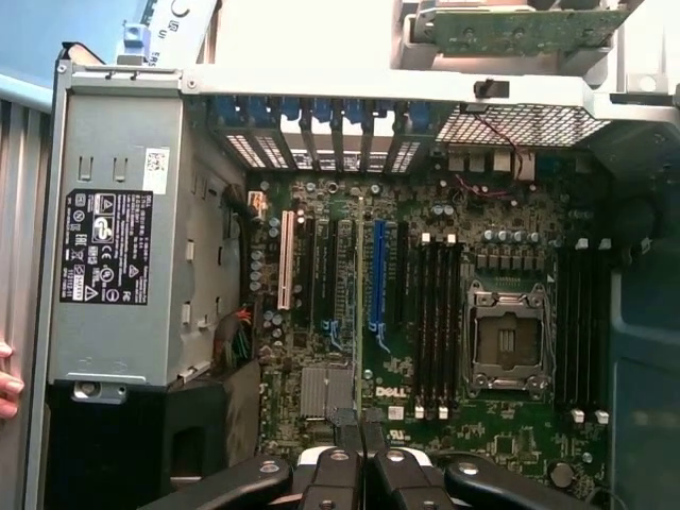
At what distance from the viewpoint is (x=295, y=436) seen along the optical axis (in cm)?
36.9

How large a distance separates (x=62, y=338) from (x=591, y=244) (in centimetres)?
40.3

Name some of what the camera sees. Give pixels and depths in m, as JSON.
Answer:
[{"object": "CPU socket", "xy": [508, 341], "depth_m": 0.368}, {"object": "motherboard", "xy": [350, 350], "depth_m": 0.371}]

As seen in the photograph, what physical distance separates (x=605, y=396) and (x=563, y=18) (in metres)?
0.316

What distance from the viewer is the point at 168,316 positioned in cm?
23.1

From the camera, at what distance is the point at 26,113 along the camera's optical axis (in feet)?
1.333

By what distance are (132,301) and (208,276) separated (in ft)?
0.231

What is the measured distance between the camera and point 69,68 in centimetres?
23.4

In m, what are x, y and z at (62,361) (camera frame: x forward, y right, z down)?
(0.230, -0.154, 0.057)

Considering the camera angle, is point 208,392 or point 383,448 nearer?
point 383,448

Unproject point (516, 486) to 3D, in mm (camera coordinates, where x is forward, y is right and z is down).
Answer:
(81, 35, 44)

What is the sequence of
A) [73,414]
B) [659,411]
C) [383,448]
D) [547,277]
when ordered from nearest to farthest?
[383,448]
[73,414]
[659,411]
[547,277]

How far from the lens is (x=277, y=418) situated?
370 millimetres

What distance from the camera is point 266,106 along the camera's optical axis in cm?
26.5

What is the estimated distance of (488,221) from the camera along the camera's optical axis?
37.5 cm

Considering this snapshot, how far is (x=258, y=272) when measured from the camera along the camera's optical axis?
36.9cm

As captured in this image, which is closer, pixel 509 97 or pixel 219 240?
pixel 509 97

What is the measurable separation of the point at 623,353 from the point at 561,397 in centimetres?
6.3
